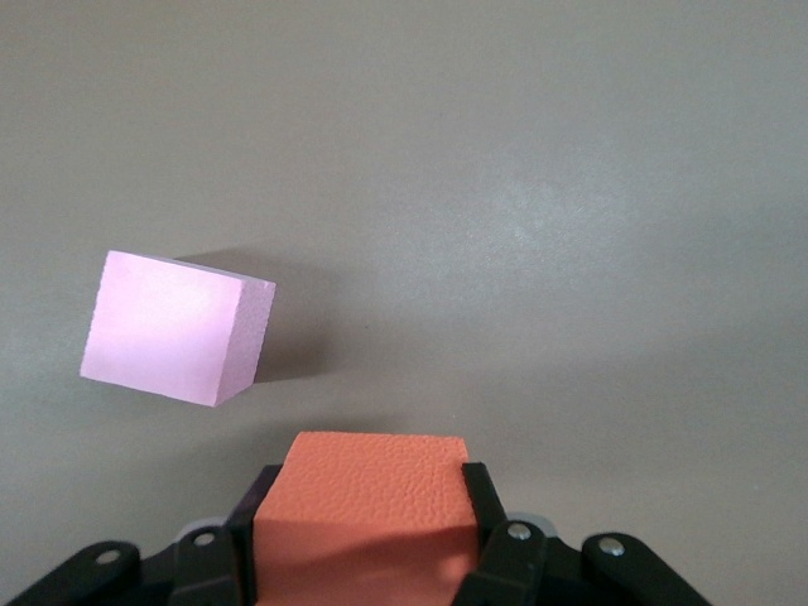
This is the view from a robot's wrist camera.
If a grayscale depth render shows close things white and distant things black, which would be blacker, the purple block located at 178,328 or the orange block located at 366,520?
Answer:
The purple block
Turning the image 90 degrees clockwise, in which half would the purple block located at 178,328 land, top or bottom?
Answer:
Top
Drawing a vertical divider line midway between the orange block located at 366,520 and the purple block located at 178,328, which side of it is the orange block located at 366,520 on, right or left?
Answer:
Right
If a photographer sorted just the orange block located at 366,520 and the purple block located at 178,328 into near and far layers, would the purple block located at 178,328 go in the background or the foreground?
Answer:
The background
